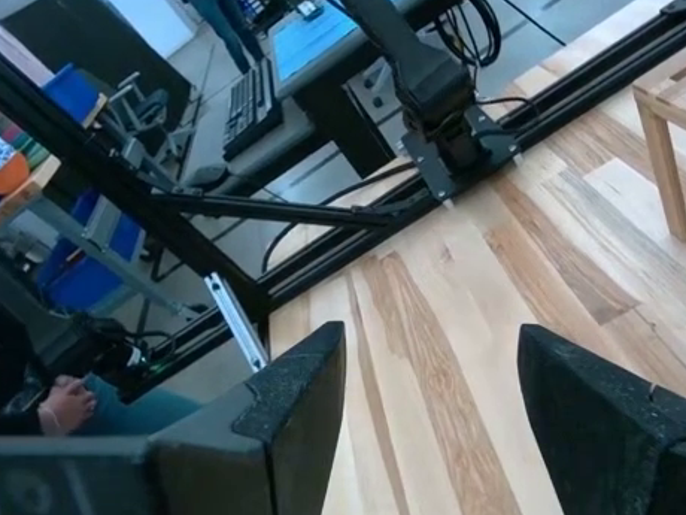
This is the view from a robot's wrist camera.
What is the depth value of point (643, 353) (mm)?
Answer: Looks like 373 mm.
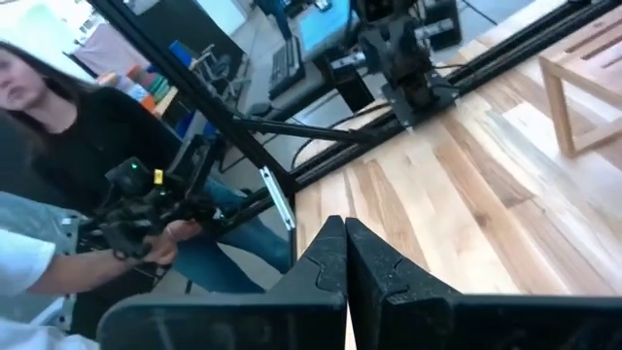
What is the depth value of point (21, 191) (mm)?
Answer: Looks like 2211 mm.
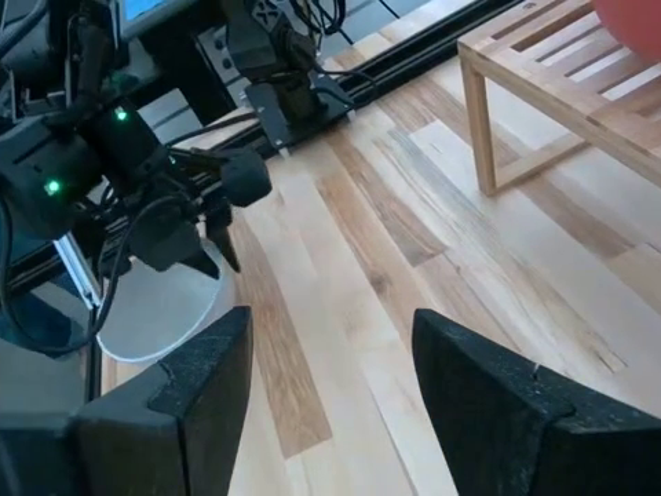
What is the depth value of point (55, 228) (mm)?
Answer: Looks like 303 mm.
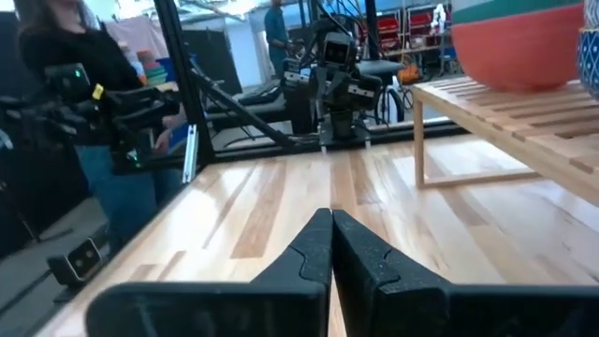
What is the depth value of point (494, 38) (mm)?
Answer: Looks like 277 mm.
